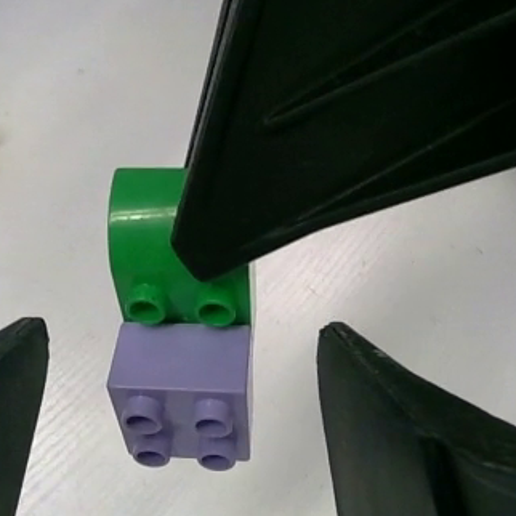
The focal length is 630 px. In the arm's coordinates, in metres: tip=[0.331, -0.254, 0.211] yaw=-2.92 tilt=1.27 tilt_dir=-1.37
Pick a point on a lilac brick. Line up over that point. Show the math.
Lilac brick: at (183, 382)
Going straight down, the gripper lands at: (177, 334)
Offset right in the picture ≈ 0.002 m
Offset up in the picture ≈ -0.015 m
Picture right, in the arm's axes = (cos(yaw), sin(yaw)) = (cos(-2.92), sin(-2.92)) = (-0.976, -0.220)
Picture up, in the arm's axes = (-sin(yaw), cos(yaw)) = (0.220, -0.976)
Move = offset right × picture right + offset up × picture up = 0.002 × (-0.976, -0.220) + (-0.015) × (0.220, -0.976) = (-0.005, 0.014) m
Goal = tip + move = (0.331, -0.254) + (-0.005, 0.014) = (0.326, -0.240) m
Length of the move = √((-0.005)² + 0.014²) = 0.015 m
Lined up before the move (within 0.02 m)? 0.015 < 0.02, so yes
